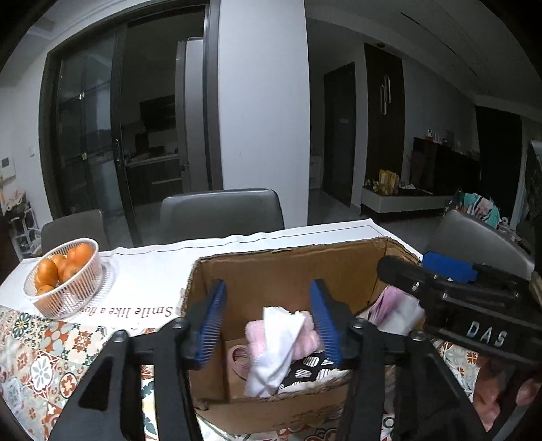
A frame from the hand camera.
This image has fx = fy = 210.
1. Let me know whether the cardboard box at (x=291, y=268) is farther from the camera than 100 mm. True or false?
true
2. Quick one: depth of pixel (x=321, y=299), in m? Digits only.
0.101
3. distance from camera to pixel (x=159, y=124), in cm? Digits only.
269.8
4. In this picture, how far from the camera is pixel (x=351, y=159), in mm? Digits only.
2557
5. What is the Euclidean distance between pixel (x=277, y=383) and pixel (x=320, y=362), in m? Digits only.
0.055
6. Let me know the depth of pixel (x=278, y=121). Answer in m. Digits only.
1.183
